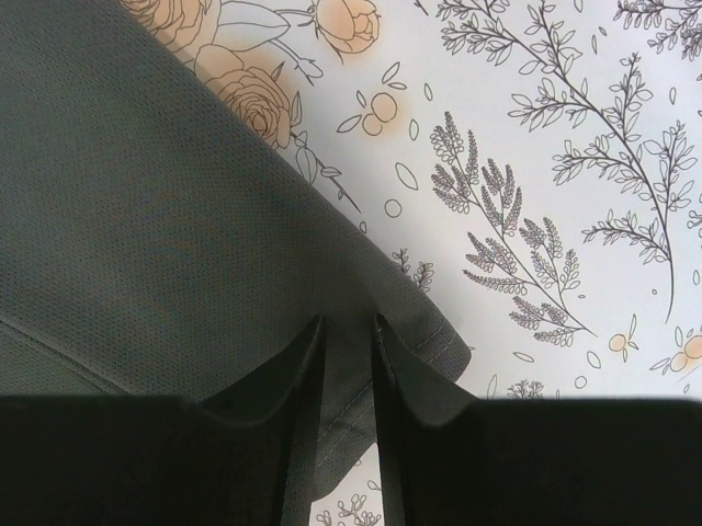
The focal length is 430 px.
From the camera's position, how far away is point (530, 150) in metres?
0.15

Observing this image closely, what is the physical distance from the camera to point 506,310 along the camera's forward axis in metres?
0.17

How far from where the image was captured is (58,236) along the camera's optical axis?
0.418ft

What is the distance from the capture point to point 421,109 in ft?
0.45

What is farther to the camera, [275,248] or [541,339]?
[541,339]

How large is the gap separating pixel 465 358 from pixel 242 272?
0.295 ft

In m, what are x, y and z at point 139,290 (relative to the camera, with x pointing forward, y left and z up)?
(0.137, 0.068, -0.007)

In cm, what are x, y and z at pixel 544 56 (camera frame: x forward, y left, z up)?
(13.8, -6.2, 6.8)

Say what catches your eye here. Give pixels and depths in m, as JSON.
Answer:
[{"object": "shirt", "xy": [144, 219], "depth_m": 0.131}]

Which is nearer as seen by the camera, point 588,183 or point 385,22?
point 385,22

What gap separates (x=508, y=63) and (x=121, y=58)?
115 mm

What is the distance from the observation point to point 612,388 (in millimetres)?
189

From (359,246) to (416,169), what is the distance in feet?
0.10

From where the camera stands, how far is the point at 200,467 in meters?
0.04

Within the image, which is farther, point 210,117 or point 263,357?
point 263,357

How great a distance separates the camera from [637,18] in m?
0.14

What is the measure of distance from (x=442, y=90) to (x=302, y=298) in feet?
0.27

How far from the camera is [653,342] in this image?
0.18 m
